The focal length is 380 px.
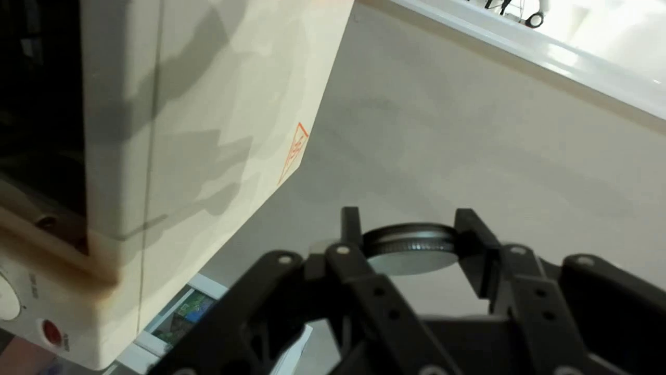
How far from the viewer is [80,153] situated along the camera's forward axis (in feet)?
0.606

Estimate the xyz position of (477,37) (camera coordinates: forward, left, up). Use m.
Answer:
(1.331, -0.493, 0.528)

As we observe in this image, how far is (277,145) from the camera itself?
243 millimetres

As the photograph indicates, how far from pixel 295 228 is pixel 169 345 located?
68.4 cm

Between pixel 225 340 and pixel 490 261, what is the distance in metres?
0.091

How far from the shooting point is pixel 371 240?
155 millimetres

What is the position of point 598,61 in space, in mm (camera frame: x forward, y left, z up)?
(1265, -870, 424)

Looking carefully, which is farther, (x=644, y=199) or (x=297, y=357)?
(x=297, y=357)

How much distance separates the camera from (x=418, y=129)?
1.463 metres

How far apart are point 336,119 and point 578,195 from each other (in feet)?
3.071

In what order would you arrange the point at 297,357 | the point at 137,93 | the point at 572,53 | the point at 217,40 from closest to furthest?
the point at 137,93
the point at 217,40
the point at 572,53
the point at 297,357

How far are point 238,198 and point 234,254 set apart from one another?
65.61 inches

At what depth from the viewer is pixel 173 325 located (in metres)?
1.618

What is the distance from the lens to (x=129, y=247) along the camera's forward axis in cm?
13.8

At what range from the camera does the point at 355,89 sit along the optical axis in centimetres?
148.8

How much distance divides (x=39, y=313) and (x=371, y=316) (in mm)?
148

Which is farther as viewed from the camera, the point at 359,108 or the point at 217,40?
the point at 359,108

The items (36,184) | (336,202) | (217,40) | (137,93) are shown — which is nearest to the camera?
(137,93)

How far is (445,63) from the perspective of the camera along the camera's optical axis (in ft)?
4.541

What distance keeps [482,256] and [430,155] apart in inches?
54.54

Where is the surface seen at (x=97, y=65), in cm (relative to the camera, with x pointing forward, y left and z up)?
(10.4, 6.5, 3.4)

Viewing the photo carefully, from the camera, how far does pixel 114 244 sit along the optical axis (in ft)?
0.441

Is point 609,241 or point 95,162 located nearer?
point 95,162
